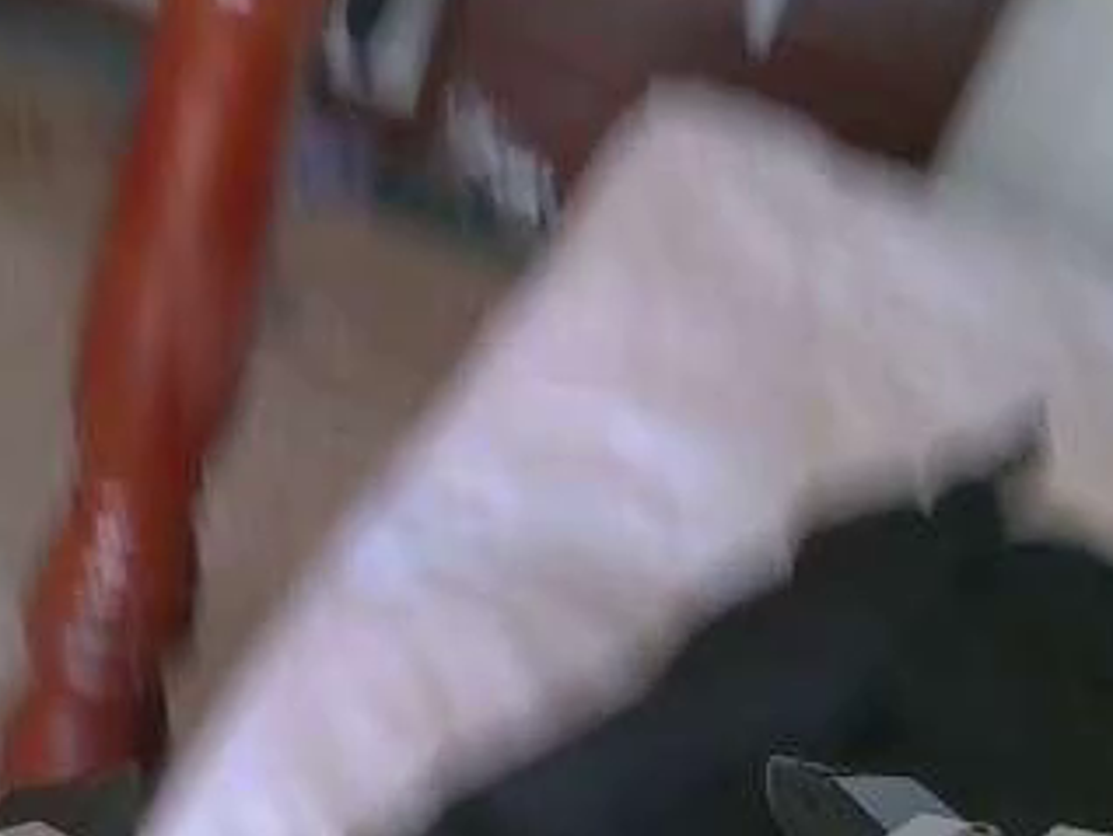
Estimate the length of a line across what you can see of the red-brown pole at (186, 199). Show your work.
Real size ≈ 7.5 cm
Edges: (121, 186), (272, 217)
Size in the image = √((272 - 121)² + (217 - 186)²) = 154 px
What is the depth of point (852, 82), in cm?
297.5
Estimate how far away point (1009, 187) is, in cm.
342.7
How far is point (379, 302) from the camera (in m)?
2.618
